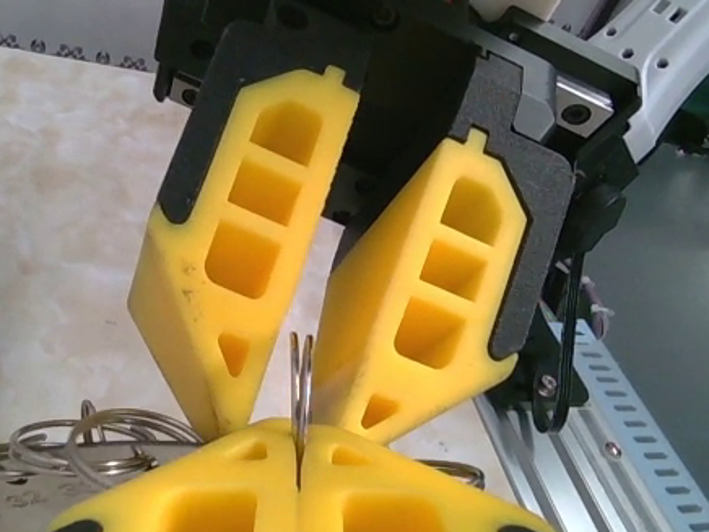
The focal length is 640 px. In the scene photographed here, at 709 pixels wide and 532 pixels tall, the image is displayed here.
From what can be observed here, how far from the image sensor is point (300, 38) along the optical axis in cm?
11.2

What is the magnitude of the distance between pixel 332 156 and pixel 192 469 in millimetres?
56

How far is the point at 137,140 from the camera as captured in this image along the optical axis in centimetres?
45.9

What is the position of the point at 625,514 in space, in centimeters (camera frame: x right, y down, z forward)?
(14.7, 13.5, 37.2)

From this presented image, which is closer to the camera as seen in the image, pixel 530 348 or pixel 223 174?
pixel 223 174

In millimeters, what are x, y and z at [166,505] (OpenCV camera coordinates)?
(-21, 26, 70)

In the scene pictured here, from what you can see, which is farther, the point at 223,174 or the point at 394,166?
the point at 394,166

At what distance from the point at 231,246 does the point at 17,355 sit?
0.248 m

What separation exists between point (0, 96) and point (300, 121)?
42.3cm

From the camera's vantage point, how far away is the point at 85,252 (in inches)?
14.28

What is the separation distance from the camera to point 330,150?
10.9 cm

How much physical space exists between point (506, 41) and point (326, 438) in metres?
0.093

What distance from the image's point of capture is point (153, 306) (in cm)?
10.5

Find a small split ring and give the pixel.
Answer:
(300, 381)

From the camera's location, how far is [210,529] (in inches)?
2.92

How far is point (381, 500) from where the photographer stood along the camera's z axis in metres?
0.074

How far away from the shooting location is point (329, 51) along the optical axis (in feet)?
0.374

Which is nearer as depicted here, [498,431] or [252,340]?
[252,340]
